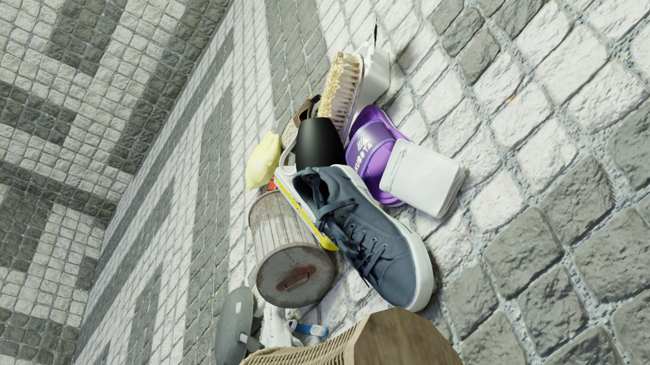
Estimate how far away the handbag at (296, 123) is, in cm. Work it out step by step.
Edge pixels: (320, 94), (281, 143)
Physical size ≈ 13.6 cm
Size in pixels = sqrt((320 - 281)^2 + (143 - 94)^2) = 63 px
Focal length ≈ 580 px
Depth = focal length * physical size / size in pixels = 580 * 13.6 / 63 = 125.2 cm
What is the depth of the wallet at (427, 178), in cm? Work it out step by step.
Edge pixels: (387, 161), (457, 193)
Physical size ≈ 10.7 cm
Size in pixels = sqrt((457 - 387)^2 + (193 - 161)^2) = 77 px
Depth = focal length * physical size / size in pixels = 580 * 10.7 / 77 = 80.6 cm
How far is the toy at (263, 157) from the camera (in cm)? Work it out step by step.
Edge pixels: (276, 133), (249, 190)
Physical size ≈ 15.3 cm
Size in pixels = sqrt((276 - 249)^2 + (190 - 133)^2) = 63 px
Depth = focal length * physical size / size in pixels = 580 * 15.3 / 63 = 140.9 cm
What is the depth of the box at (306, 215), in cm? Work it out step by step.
Edge pixels: (277, 168), (330, 251)
Physical size ≈ 17.0 cm
Size in pixels = sqrt((330 - 277)^2 + (251 - 168)^2) = 98 px
Depth = focal length * physical size / size in pixels = 580 * 17.0 / 98 = 100.6 cm
